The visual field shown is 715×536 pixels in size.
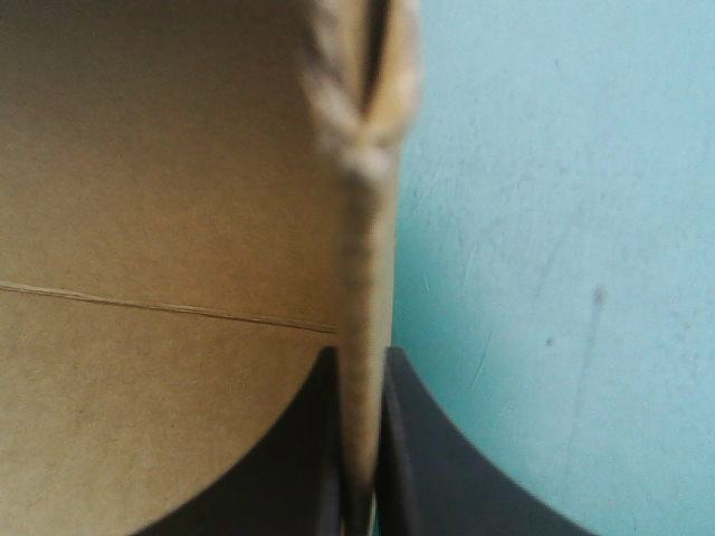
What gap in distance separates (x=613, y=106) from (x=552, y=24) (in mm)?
63

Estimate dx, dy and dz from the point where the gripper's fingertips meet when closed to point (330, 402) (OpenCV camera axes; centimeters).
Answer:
(-0.6, -0.5, -2.9)

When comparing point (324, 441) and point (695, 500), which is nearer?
point (324, 441)

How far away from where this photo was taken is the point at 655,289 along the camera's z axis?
0.304m

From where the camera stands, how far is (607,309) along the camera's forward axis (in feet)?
1.005

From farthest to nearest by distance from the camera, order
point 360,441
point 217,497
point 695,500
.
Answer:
point 695,500
point 360,441
point 217,497

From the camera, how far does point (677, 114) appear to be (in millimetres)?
317

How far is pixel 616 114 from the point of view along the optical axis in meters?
0.322

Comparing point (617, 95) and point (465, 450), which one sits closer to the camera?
point (465, 450)

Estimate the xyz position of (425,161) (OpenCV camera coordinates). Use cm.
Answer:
(4.2, -4.9, 33.5)

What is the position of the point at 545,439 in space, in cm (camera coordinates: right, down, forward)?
(10.3, 10.7, 30.1)

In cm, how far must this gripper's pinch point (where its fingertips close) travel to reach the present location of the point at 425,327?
20.3

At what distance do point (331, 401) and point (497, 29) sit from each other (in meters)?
0.308

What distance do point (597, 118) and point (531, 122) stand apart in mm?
37

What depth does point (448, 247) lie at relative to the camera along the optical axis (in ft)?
1.067

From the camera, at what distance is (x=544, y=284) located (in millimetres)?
314

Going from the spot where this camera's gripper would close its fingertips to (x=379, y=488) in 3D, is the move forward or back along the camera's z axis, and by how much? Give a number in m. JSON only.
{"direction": "back", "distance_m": 0.022}

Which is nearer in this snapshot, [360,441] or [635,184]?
[360,441]

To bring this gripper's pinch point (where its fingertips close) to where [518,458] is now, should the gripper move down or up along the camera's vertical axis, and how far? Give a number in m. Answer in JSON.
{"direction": "down", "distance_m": 0.085}

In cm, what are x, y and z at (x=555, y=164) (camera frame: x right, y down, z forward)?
(11.7, -4.5, 32.3)

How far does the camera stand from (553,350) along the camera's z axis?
308mm

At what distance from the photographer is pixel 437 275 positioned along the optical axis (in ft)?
1.063

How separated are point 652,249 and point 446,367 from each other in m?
0.132

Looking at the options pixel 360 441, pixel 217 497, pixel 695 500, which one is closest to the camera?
pixel 217 497

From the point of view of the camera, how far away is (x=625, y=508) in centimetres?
29.1

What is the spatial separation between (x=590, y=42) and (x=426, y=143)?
0.113 metres

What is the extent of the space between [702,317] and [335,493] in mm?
294
